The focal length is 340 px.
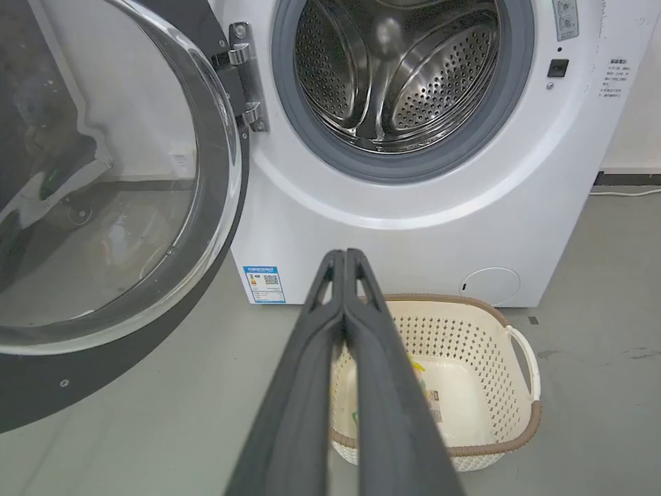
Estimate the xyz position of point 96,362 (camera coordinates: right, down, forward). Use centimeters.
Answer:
(-24.0, 11.7, 35.6)

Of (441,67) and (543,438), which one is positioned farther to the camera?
(441,67)

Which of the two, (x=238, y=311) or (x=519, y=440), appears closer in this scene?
(x=519, y=440)

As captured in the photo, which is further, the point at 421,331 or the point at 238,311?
the point at 238,311

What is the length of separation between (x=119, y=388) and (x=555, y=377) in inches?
32.14

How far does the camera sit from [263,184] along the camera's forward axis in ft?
1.794

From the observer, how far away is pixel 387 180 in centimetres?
53.8

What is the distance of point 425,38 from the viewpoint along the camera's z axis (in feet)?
2.330

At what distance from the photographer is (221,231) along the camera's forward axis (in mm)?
360

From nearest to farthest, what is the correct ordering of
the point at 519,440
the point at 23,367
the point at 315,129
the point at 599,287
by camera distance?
1. the point at 23,367
2. the point at 519,440
3. the point at 315,129
4. the point at 599,287

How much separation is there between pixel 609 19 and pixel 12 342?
0.639 m

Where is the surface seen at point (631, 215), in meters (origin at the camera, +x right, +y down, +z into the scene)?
(0.884, -0.093, 0.902)

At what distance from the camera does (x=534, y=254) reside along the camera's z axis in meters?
0.573

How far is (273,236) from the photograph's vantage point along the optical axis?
616mm

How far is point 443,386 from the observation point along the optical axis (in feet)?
1.924

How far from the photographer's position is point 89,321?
0.955ft

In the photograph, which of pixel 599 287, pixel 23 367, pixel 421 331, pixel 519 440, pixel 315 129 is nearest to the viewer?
pixel 23 367

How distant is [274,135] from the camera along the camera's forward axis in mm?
512

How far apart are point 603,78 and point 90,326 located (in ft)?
2.021

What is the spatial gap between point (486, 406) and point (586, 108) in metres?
0.471

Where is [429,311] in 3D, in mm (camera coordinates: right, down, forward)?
(170, 109, 571)

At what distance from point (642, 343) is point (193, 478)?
849mm

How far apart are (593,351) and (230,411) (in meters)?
0.692
